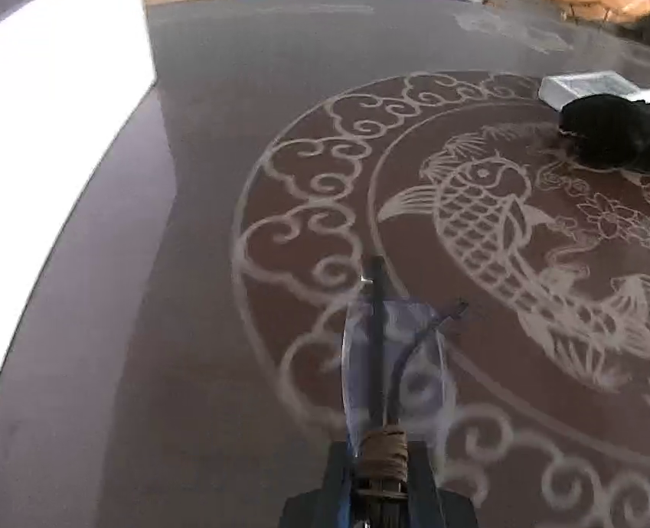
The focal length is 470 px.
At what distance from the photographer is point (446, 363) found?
0.482 ft

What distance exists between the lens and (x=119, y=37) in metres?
0.232

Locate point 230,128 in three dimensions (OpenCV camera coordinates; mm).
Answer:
(-52, -74, 246)

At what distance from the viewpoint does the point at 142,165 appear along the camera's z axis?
8.89 inches

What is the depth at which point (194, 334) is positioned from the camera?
0.156 m

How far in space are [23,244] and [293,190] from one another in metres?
0.118

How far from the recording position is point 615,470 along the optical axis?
0.387 ft

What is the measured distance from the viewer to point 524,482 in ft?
0.388

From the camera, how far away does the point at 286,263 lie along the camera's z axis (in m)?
0.177

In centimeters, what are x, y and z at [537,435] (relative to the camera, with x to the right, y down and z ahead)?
(6.6, 5.2, 12.8)

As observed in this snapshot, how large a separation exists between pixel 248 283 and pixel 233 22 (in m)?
0.306

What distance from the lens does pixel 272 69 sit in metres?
0.297

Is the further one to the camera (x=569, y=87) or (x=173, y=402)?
(x=569, y=87)

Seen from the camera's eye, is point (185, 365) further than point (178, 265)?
No

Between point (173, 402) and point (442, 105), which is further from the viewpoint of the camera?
point (442, 105)

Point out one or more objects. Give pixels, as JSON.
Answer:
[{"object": "white flat box", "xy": [589, 84]}]

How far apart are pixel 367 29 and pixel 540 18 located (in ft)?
0.733

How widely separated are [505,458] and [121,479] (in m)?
0.116
